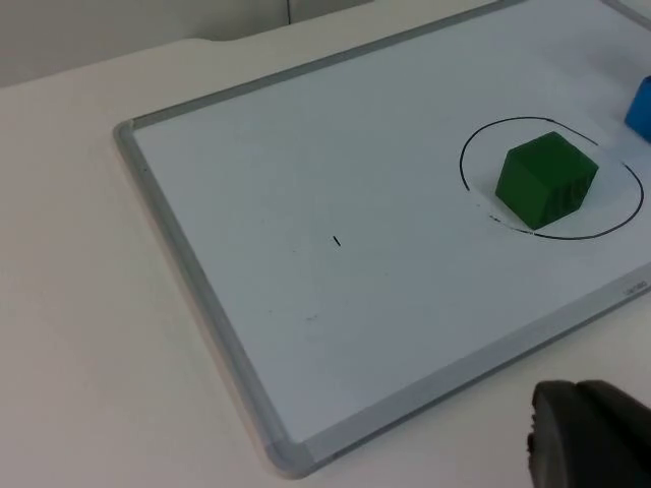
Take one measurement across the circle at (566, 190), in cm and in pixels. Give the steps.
Actual size ≈ 15.6 cm
Edge pixels: (467, 141), (629, 222)
Size in the image = √((629 - 467)² + (222 - 141)²) = 181 px
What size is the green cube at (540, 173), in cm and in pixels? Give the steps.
Actual size ≈ 7.6 cm
Edge pixels: (513, 148), (577, 209)
Size in the image = √((577 - 513)² + (209 - 148)²) = 88 px
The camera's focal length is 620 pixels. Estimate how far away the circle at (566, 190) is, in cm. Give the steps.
Distance = focal length · actual size / size in the image = 620 · 15.6 / 181 = 53.4 cm
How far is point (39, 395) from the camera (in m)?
0.428
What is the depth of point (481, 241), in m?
0.503
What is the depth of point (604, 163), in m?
0.558
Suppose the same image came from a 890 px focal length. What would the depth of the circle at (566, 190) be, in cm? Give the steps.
Distance = focal length · actual size / size in the image = 890 · 15.6 / 181 = 76.7 cm
